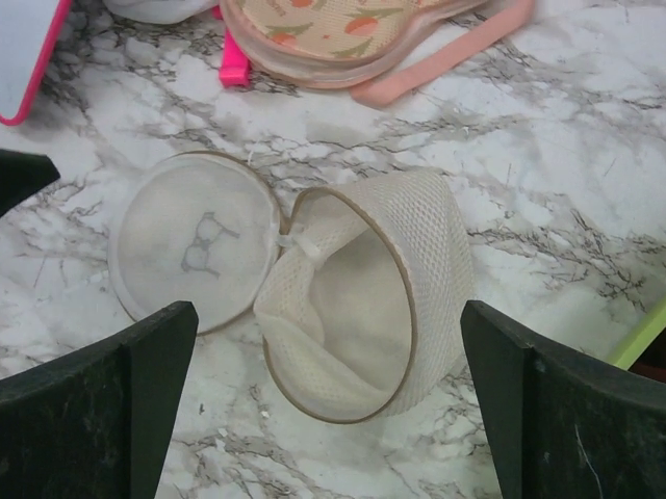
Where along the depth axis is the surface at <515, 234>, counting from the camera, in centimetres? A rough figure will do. 36
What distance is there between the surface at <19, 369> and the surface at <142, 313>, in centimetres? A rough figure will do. 12
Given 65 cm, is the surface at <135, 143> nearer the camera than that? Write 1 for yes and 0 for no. 1
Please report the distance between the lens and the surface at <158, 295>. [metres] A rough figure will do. 0.39
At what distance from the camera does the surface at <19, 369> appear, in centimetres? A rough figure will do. 40
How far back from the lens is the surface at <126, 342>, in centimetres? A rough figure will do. 10
